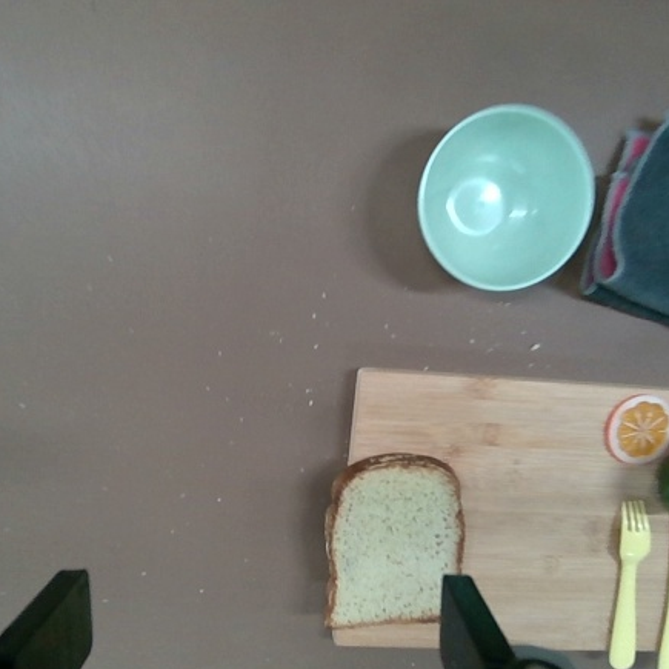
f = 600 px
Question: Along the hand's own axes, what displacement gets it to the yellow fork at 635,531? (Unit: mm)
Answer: right: 282mm, down: 108mm and forward: 309mm

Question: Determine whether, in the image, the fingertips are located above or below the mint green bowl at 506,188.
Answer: below

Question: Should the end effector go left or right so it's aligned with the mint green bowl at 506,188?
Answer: right

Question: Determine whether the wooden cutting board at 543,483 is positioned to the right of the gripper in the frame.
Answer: yes

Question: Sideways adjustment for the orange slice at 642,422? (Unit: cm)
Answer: right: 27.9cm

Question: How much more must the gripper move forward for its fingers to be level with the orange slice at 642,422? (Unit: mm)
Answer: roughly 307mm

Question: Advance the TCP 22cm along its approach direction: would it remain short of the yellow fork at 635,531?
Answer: yes

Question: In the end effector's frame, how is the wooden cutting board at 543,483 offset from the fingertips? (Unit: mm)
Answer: right: 204mm, down: 68mm and forward: 311mm

